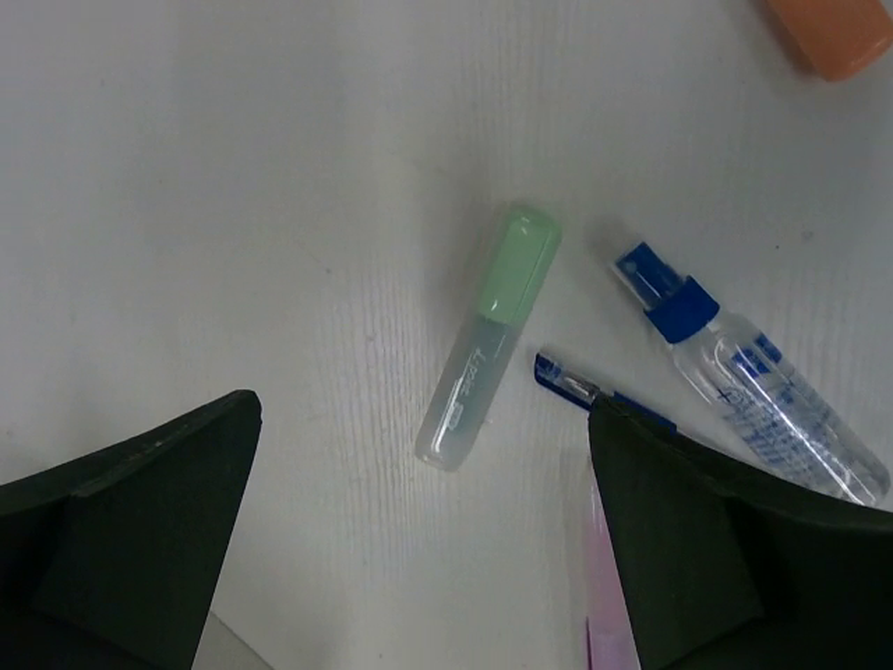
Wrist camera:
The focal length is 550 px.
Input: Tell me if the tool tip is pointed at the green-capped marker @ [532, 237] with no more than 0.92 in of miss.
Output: no
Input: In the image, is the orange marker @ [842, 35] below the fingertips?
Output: no
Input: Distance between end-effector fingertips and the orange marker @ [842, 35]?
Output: 7.3 in
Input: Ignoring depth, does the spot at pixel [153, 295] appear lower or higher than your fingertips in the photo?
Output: higher
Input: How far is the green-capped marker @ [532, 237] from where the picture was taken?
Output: 8.8 in
